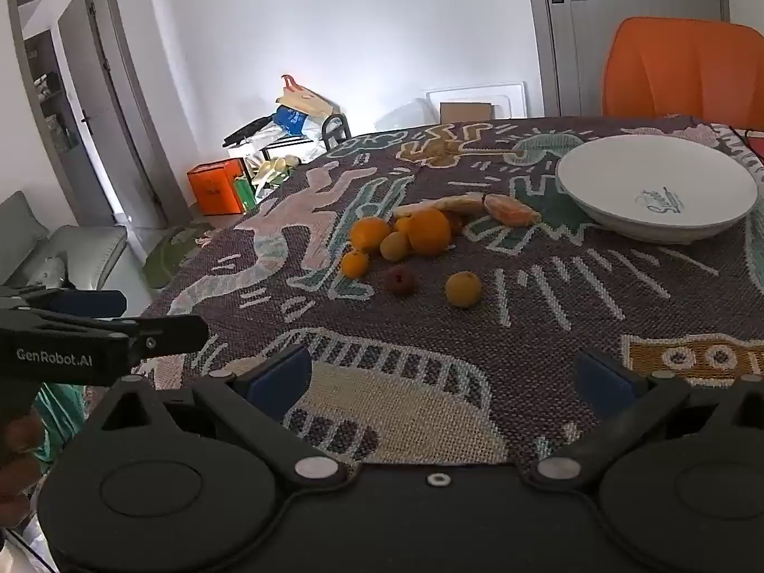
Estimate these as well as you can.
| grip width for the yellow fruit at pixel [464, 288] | 3 centimeters |
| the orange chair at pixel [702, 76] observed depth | 72 centimeters |
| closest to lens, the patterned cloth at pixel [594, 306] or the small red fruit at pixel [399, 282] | the patterned cloth |
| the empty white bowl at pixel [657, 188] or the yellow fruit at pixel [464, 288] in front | the yellow fruit |
